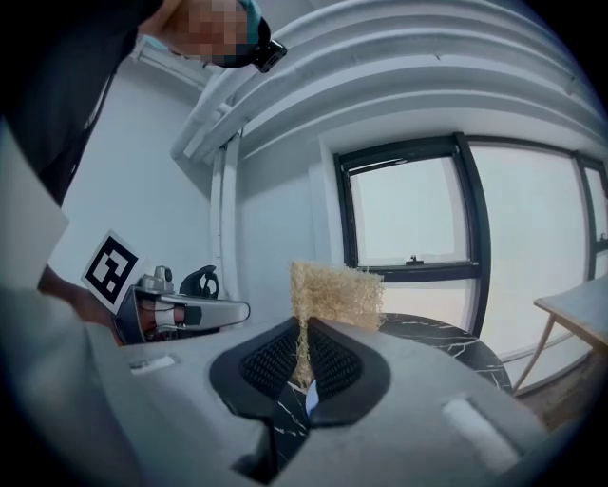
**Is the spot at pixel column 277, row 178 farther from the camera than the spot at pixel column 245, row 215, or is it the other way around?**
spot at pixel column 245, row 215

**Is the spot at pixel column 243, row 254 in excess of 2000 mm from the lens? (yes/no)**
no

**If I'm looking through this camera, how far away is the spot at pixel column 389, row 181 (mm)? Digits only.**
874

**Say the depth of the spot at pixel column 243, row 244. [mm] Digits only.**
1107

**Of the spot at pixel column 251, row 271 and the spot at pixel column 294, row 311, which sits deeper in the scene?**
spot at pixel column 251, row 271

